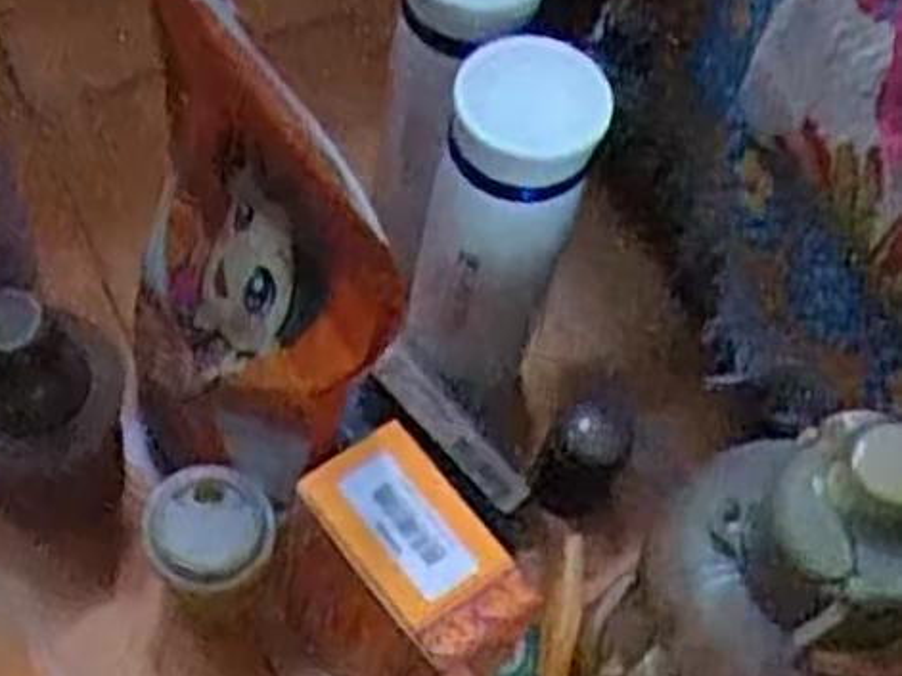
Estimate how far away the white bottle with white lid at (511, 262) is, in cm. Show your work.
Edge pixels: (553, 37), (444, 391)
Physical span ≈ 17.3 cm
Span in the image = √((553 - 444)² + (391 - 37)²) = 370 px
Focal length ≈ 1340 px
Distance from the camera = focal length × physical span / span in the image = 1340 × 17.3 / 370 = 62.7 cm
